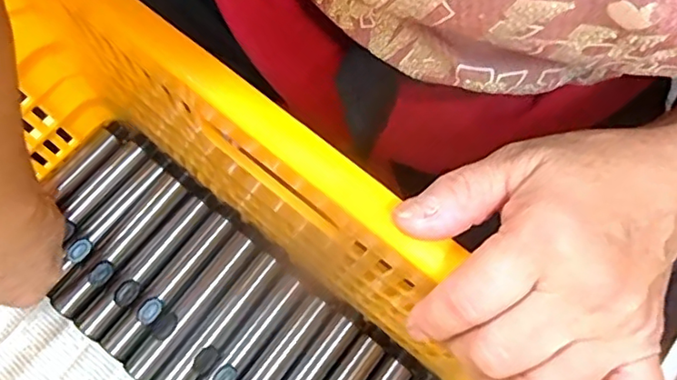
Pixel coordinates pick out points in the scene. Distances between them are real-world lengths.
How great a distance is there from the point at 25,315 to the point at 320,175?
1.153ft

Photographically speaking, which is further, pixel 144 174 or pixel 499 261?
pixel 144 174

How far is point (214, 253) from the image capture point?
0.48 metres

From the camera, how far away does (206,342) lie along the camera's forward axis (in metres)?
0.46

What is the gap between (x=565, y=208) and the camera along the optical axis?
0.21 metres

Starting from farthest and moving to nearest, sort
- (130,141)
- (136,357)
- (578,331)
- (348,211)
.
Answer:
(130,141), (136,357), (348,211), (578,331)

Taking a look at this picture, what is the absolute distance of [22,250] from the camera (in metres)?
0.35

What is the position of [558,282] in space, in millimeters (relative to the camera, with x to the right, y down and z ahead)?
(75, 31, 207)

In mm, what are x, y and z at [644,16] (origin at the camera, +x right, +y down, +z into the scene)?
(85, -48, 167)

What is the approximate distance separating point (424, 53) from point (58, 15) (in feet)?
0.68

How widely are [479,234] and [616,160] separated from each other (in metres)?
0.06

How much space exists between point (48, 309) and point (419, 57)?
15.06 inches

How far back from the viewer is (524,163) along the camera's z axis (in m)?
0.23

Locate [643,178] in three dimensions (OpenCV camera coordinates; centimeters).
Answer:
(11.3, -0.5, 22.6)

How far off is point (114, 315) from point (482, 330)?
0.34 m

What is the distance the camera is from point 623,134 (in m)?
0.24

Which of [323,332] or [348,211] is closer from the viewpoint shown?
[348,211]

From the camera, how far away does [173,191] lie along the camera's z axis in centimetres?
47.7

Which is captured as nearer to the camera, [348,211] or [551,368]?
[551,368]

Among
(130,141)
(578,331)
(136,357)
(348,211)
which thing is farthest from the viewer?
(130,141)

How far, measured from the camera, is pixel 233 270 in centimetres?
47.6

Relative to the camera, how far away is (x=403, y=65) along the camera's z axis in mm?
266
